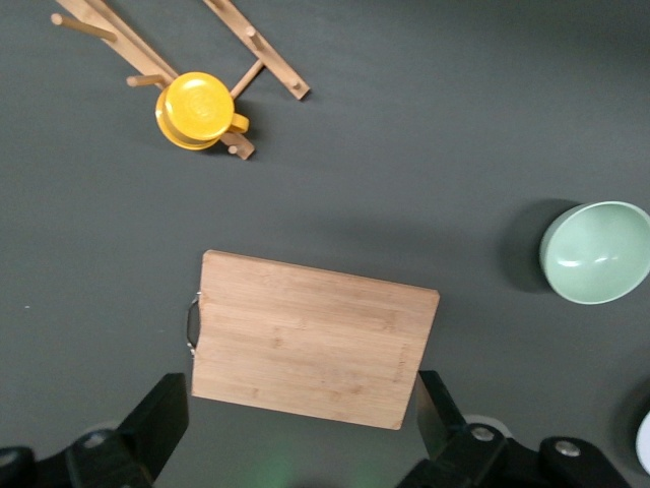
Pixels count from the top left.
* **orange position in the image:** Orange not found.
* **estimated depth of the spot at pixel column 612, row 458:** 0.64 meters.
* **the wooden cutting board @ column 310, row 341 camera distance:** 0.57 meters.
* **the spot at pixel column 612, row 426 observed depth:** 0.62 meters.
